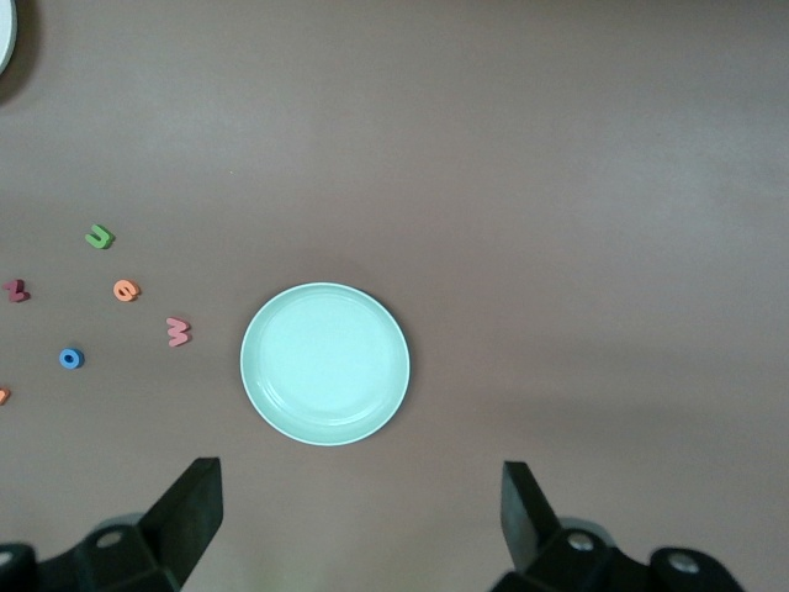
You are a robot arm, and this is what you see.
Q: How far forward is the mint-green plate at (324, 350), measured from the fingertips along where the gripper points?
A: 40.9 centimeters.
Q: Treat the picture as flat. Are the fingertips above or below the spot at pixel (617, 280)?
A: Below.
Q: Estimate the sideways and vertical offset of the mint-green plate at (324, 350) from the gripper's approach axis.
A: Left: 7.3 centimeters, down: 5.2 centimeters.
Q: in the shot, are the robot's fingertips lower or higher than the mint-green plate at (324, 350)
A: Lower.
